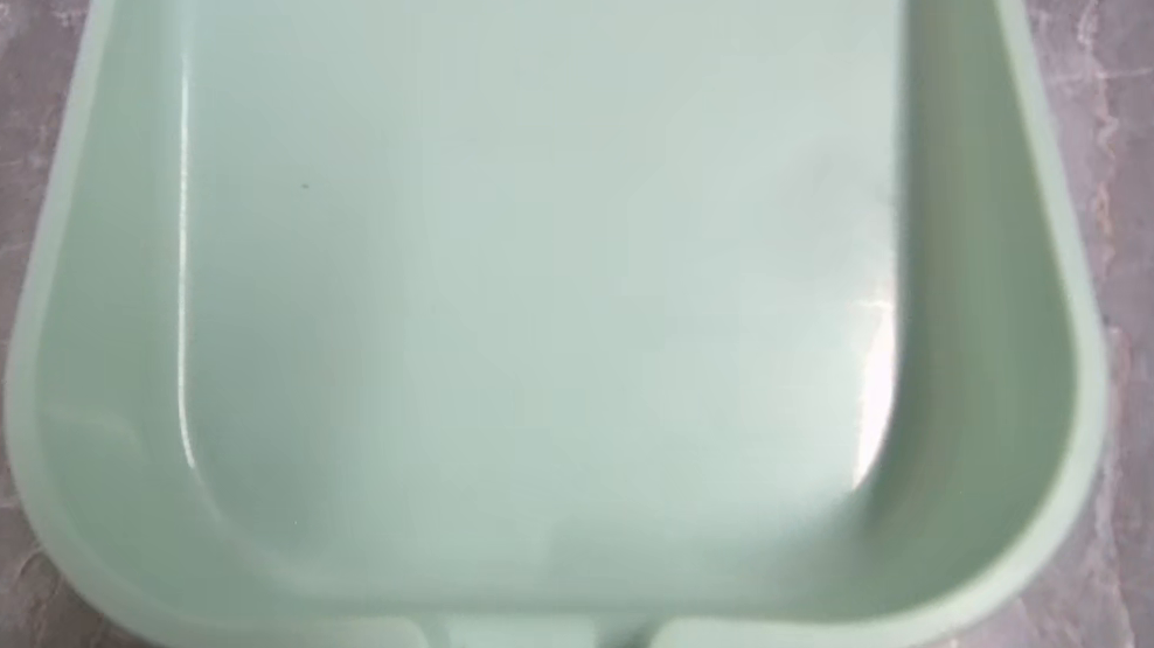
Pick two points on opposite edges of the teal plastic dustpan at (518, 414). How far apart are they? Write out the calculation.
Physical size ≈ 13.2 cm
Opposite edges: (7, 425), (1105, 403)
Size in pixels = √((1105 - 7)² + (425 - 403)²) = 1098 px
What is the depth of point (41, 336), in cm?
10.0
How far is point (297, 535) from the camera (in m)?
0.12
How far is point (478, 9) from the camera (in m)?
0.14
